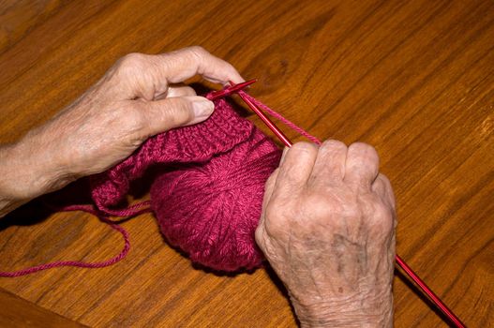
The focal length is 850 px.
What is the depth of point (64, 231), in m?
0.64
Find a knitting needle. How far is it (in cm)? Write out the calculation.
Pixel: (230, 90)
Edge pixels: (207, 97), (256, 80)
Apparent size = sqrt((256 - 207)**2 + (97 - 80)**2) = 52 px
Physical size ~ 3.5 cm
Distance from the camera = focal length * physical size / apparent size = 850 * 3.5 / 52 = 57.2 cm
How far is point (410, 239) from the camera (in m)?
0.61
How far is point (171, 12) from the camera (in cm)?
67.5
